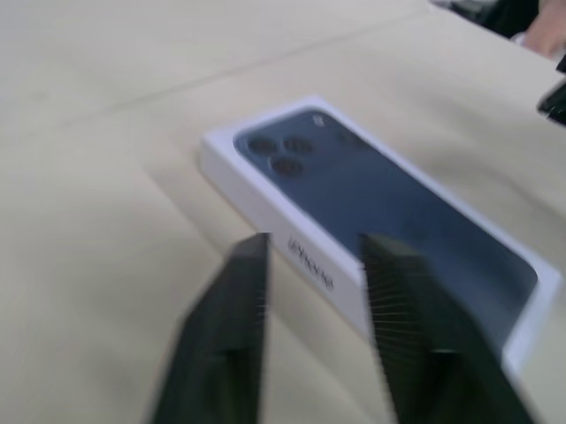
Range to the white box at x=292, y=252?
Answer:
167 millimetres
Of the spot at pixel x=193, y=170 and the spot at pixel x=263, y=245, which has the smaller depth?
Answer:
The spot at pixel x=263, y=245
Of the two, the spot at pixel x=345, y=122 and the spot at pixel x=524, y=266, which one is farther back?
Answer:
The spot at pixel x=345, y=122
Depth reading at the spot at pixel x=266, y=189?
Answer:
170 millimetres
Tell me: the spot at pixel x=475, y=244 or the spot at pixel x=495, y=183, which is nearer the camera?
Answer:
The spot at pixel x=475, y=244
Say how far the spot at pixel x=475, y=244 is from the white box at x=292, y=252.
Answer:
93 millimetres
